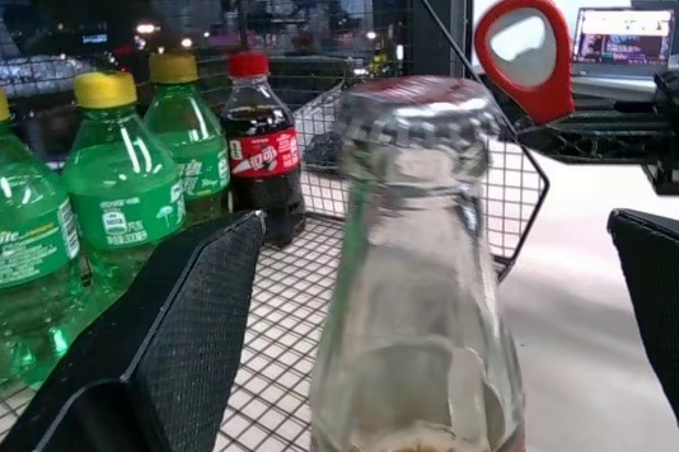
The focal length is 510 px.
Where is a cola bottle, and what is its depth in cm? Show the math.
Position in the image: (258, 123)
Edges: (250, 52), (273, 244)
Apparent size = √((273 − 250)² + (244 − 52)²) = 193 px
Actual size ≈ 16.8 cm
Distance = focal length × actual size ÷ apparent size = 510 × 16.8 ÷ 193 = 44.4 cm
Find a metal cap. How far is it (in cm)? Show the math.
Position in the image: (411, 111)
Edges: (344, 108), (496, 114)
Apparent size = √((496 − 344)² + (114 − 108)²) = 152 px
Actual size ≈ 3.0 cm
Distance = focal length × actual size ÷ apparent size = 510 × 3.0 ÷ 152 = 10.1 cm
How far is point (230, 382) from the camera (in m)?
0.082
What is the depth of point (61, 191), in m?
0.281
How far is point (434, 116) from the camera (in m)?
0.092
